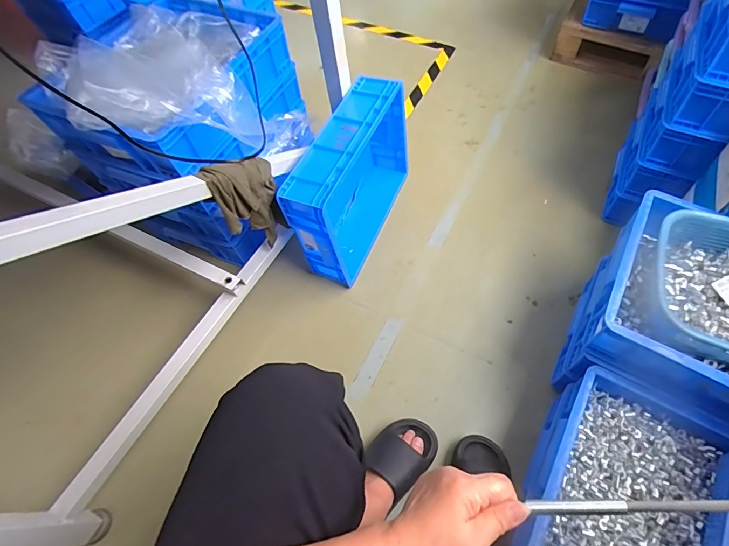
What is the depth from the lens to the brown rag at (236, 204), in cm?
74.1
